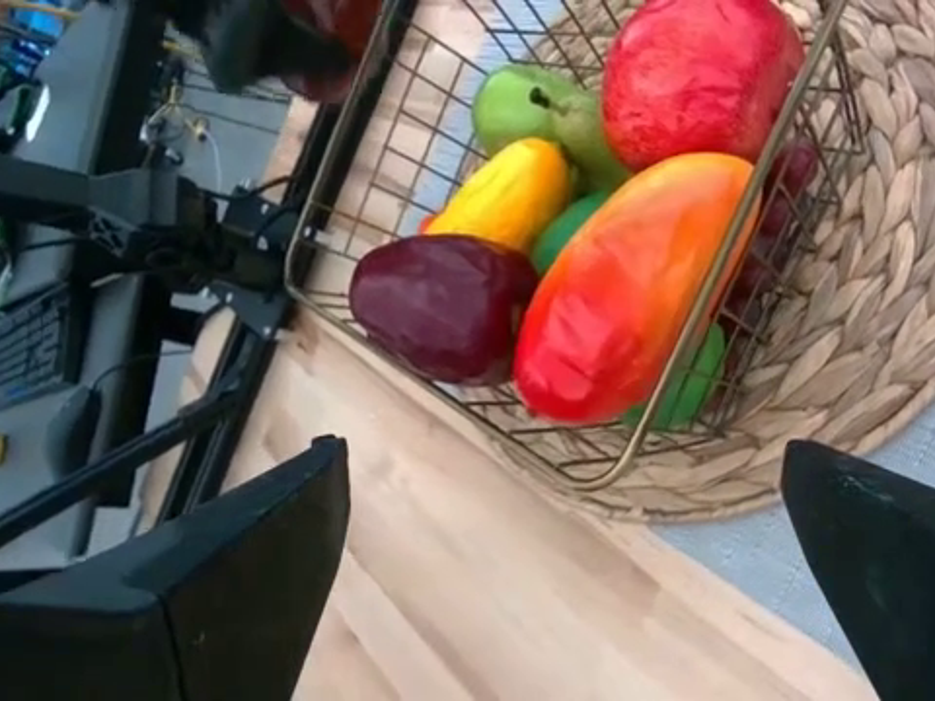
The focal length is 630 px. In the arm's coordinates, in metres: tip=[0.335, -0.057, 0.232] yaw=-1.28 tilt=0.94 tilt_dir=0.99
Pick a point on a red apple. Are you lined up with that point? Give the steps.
Red apple: pixel (706, 55)
Where the gripper would land if lowered straight down: (897, 519)
Error right in the image ≈ -0.009 m
Error up in the image ≈ 0.165 m
Image right, in the arm's axes = (cos(yaw), sin(yaw)) = (cos(-1.28), sin(-1.28)) = (0.287, -0.958)
Image up, in the arm's axes = (-sin(yaw), cos(yaw)) = (0.958, 0.287)
Move = error right × image right + error up × image up = -0.009 × (0.287, -0.958) + 0.165 × (0.958, 0.287) = (0.155, 0.056) m
Target = tip + move = (0.335, -0.057) + (0.155, 0.056) = (0.490, -0.001) m
Length of the move = √(0.155² + 0.056²) = 0.165 m
Lined up (within 0.02 m)? 0.165 ≥ 0.02, so no
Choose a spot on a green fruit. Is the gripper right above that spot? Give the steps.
Green fruit: pixel (702, 380)
Where the gripper would land if lowered straight down: (897, 519)
Error right in the image ≈ -0.049 m
Error up in the image ≈ 0.056 m
Image right, in the arm's axes = (cos(yaw), sin(yaw)) = (cos(-1.28), sin(-1.28)) = (0.287, -0.958)
Image up, in the arm's axes = (-sin(yaw), cos(yaw)) = (0.958, 0.287)
Move = error right × image right + error up × image up = -0.049 × (0.287, -0.958) + 0.056 × (0.958, 0.287) = (0.040, 0.063) m
Target = tip + move = (0.335, -0.057) + (0.040, 0.063) = (0.375, 0.006) m
Length of the move = √(0.040² + 0.063²) = 0.075 m
Lined up (within 0.02 m)? 0.075 ≥ 0.02, so no
